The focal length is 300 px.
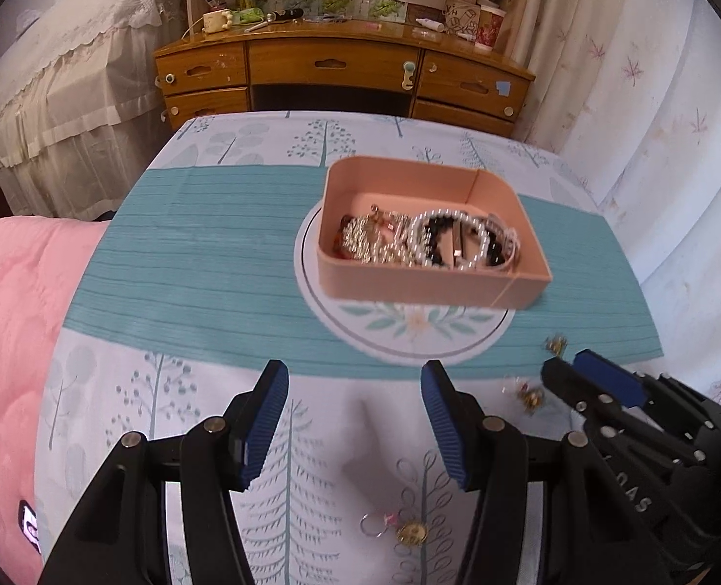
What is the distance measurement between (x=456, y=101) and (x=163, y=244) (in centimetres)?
85.9

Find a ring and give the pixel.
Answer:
(528, 395)

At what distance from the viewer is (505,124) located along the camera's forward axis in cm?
76.5

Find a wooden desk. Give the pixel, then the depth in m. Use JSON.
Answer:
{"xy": [339, 75], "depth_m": 0.692}

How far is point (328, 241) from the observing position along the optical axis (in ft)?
0.746

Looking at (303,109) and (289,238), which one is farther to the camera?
(303,109)

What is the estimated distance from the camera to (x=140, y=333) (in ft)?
0.629

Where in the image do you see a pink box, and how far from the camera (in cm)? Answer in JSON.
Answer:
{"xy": [427, 282], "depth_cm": 20.5}

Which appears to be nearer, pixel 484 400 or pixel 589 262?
pixel 484 400

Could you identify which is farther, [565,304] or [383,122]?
[383,122]

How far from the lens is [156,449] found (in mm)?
63

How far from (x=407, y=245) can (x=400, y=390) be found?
108mm

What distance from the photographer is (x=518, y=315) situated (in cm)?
23.4

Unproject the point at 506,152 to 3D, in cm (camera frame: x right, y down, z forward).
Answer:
(22.9, -21.7, 39.2)

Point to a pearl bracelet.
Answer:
(445, 221)

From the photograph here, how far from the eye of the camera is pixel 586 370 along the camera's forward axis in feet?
0.462

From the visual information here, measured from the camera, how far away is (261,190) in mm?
287

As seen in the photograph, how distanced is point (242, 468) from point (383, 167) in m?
0.265

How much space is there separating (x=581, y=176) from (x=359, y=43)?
66.3 centimetres

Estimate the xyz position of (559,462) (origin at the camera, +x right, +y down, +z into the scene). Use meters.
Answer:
(0.052, 0.045, 0.057)

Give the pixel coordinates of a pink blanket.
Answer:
(12,344)

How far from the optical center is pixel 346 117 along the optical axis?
0.390 metres
